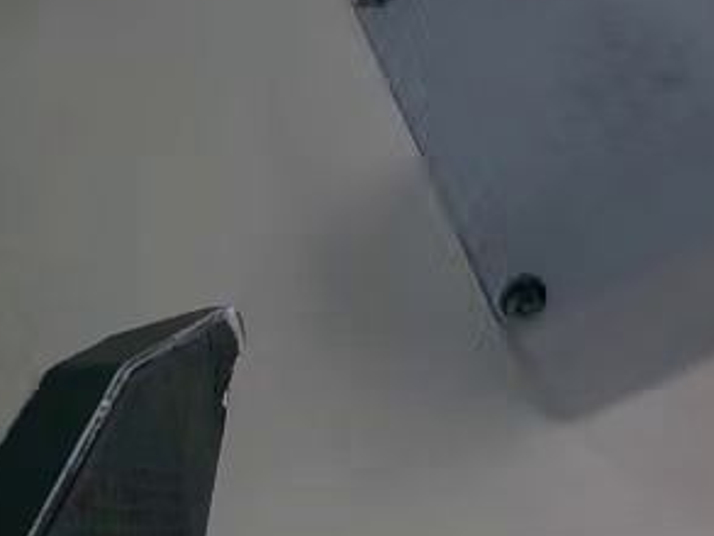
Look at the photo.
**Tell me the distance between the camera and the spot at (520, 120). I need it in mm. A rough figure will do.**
150

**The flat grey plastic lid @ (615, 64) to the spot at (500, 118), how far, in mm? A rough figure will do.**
21

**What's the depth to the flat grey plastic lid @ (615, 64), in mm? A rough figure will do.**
149

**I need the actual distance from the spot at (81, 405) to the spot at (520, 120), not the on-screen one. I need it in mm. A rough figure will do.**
94

